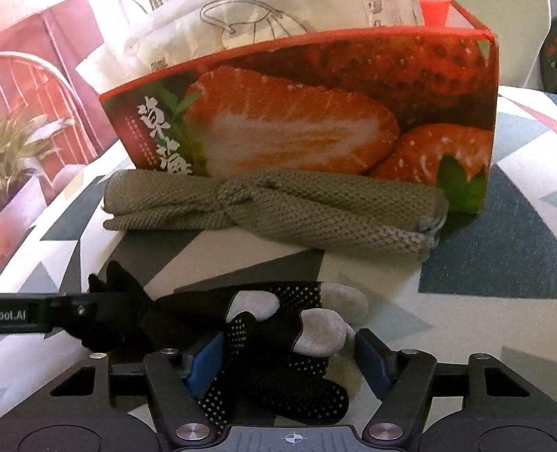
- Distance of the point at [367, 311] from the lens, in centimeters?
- About 17 cm.
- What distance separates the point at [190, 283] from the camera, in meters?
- Maybe 0.23 m.
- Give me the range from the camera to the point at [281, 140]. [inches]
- The depth is 9 in.
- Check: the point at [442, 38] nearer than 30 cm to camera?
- Yes.
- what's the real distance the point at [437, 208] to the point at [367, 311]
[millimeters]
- Approximately 77 mm.
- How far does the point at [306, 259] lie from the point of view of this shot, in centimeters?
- Roughly 22 cm from the viewpoint.
